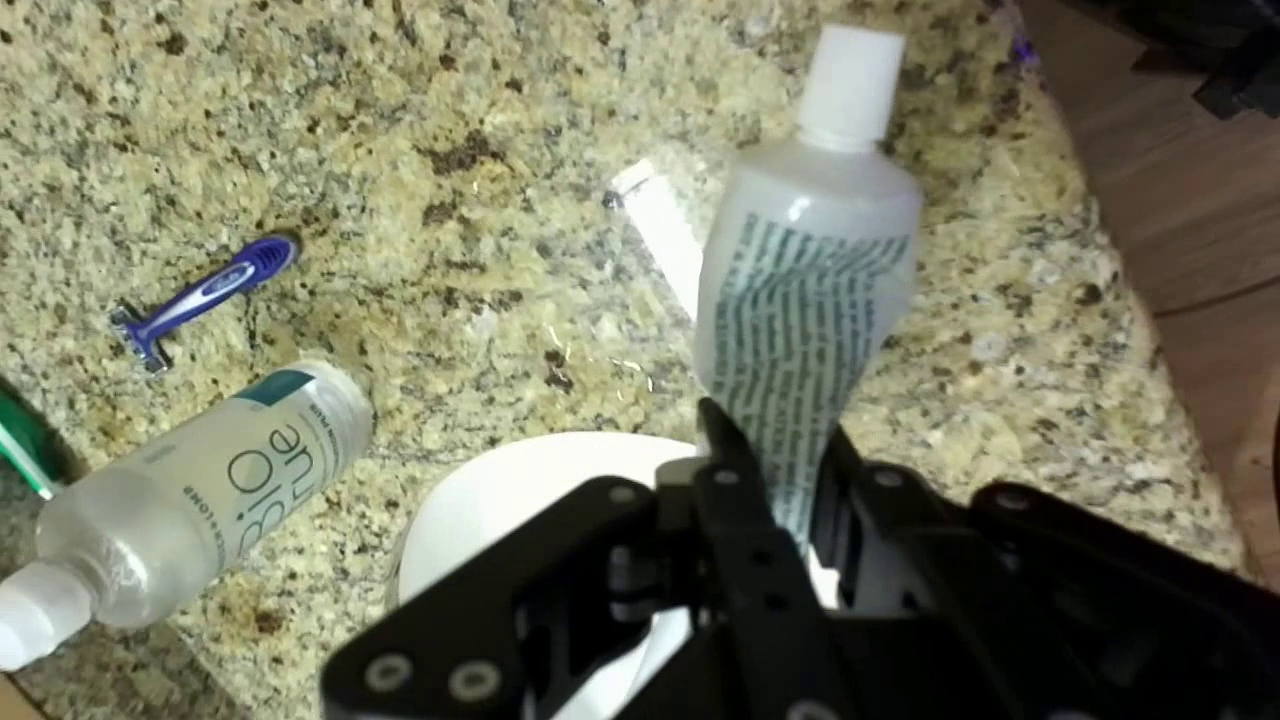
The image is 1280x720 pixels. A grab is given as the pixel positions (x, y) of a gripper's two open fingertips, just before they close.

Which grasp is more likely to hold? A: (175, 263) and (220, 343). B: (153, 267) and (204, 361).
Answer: B

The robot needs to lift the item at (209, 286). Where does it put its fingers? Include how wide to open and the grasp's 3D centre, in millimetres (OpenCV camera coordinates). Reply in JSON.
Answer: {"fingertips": [[198, 363], [217, 221]], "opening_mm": 79, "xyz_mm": [-205, -32, 349]}

